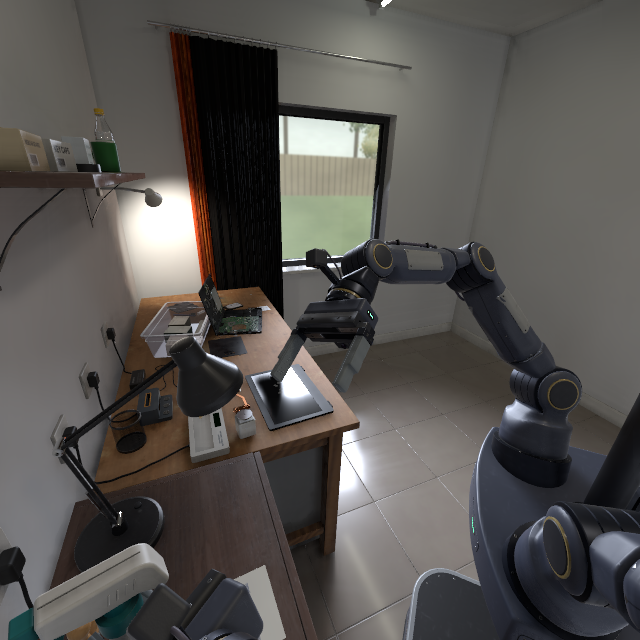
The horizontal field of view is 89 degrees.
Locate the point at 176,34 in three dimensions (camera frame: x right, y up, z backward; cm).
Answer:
(-77.2, 153.6, -174.1)

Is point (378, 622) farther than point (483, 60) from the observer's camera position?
No

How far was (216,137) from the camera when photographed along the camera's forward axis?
1.994 m

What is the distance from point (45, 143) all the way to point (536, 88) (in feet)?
10.235

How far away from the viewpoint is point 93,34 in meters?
1.670

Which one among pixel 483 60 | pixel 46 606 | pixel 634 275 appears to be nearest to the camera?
pixel 46 606

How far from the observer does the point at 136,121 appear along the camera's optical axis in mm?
1869

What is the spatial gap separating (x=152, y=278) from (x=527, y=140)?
3.004 metres

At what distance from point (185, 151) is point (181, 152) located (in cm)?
6.7

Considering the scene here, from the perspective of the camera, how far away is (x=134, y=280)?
7.130 feet

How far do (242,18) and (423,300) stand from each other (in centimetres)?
255.4

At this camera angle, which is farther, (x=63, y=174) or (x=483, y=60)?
(x=483, y=60)

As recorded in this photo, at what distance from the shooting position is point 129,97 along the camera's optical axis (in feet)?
5.961

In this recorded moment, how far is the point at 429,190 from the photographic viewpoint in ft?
9.154

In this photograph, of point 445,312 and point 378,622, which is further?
point 445,312

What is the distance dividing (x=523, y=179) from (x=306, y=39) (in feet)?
6.292

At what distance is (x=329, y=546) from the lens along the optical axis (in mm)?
1398

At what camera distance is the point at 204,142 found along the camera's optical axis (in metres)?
1.977

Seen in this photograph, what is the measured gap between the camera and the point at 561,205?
2367 mm

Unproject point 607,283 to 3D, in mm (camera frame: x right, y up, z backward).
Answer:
(1929, 245, -2170)

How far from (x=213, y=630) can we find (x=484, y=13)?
10.655 ft

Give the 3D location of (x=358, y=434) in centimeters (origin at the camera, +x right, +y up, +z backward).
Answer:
(24.8, -73.8, -208.6)

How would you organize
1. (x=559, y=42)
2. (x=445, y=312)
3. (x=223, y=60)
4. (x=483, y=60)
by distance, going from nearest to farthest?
(x=223, y=60)
(x=559, y=42)
(x=483, y=60)
(x=445, y=312)
